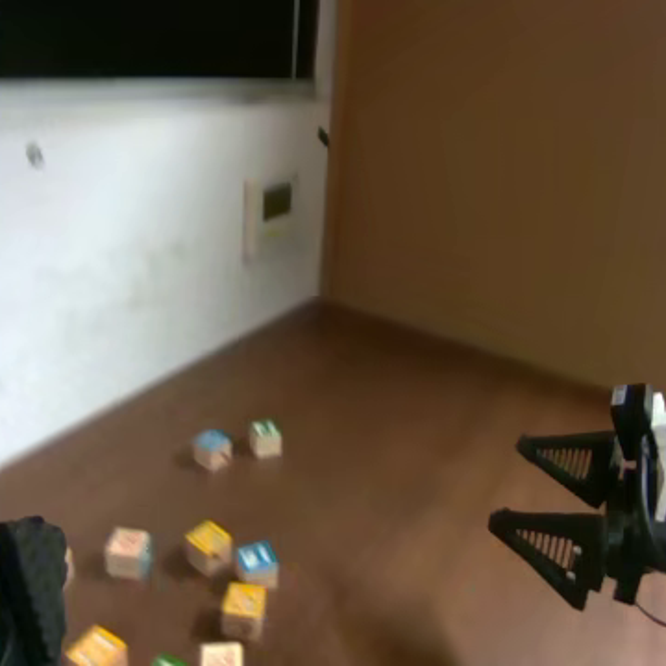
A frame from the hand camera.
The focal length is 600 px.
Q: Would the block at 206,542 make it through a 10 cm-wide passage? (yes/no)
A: Yes
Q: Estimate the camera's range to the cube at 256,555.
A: Depth: 55.2 cm.
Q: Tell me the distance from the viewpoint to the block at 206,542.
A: I'd estimate 55.9 cm.
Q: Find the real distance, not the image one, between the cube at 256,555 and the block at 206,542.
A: They're about 4.9 cm apart.
